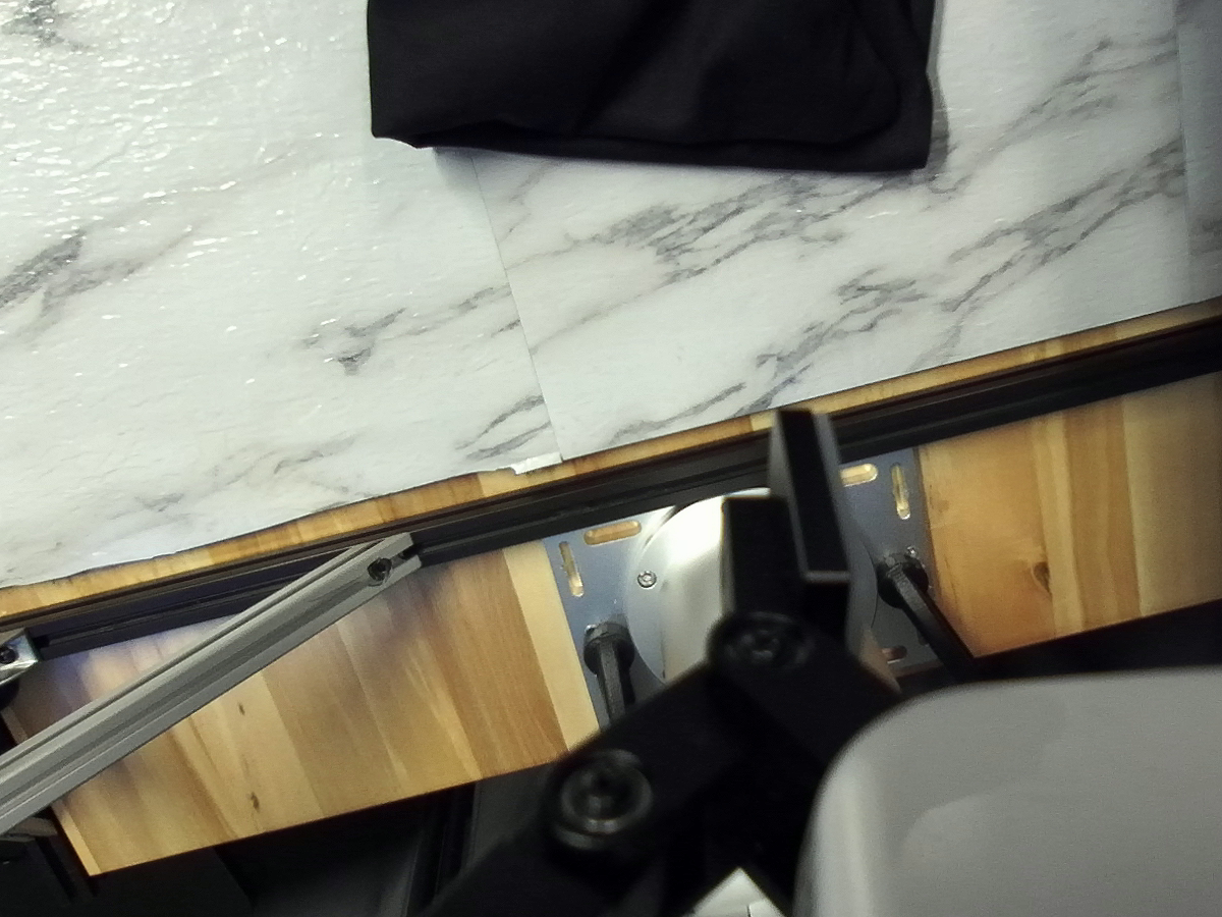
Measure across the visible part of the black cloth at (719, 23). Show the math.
Real span ≈ 22.4 cm
Endpoints: (368, 23), (931, 23)
Span in the image = 931 − 368 = 563 px
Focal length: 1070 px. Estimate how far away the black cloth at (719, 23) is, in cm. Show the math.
Distance from the camera = focal length × real span ÷ span in the image = 1070 × 22.4 ÷ 563 = 42.6 cm
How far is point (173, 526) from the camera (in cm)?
50.6
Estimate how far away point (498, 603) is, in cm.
54.0
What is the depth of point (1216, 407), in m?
0.531
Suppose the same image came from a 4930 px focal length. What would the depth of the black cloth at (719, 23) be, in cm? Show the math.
Distance from the camera = focal length × real span ÷ span in the image = 4930 × 22.4 ÷ 563 = 196.1 cm
